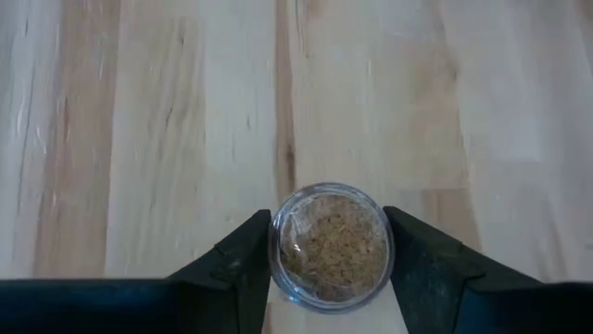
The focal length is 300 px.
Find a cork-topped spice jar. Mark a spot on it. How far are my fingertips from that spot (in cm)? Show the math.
Where the fingertips would meet: at (326, 222), depth ≈ 11.0 cm
Cork-topped spice jar: at (332, 247), depth ≈ 8.5 cm
Ahead = object depth − fingertip depth = 8.5 − 11.0 = -2.5 cm
Right of the fingertips ≈ -0.1 cm
Down from the fingertips ≈ 0.3 cm
Total distance = √(ahead² + right² + down²) = √((-2.5)² + (-0.1)² + 0.3²) = 2.5 cm
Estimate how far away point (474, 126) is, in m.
0.16
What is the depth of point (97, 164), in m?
0.14
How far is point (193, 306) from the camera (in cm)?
4.3
